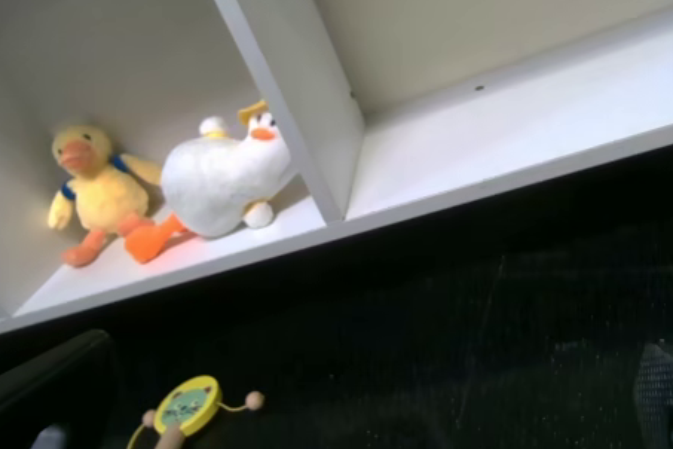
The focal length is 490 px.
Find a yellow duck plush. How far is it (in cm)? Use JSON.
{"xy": [103, 192], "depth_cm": 44.8}
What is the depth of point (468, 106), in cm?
40.4
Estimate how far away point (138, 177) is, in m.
0.482
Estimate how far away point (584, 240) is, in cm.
34.8
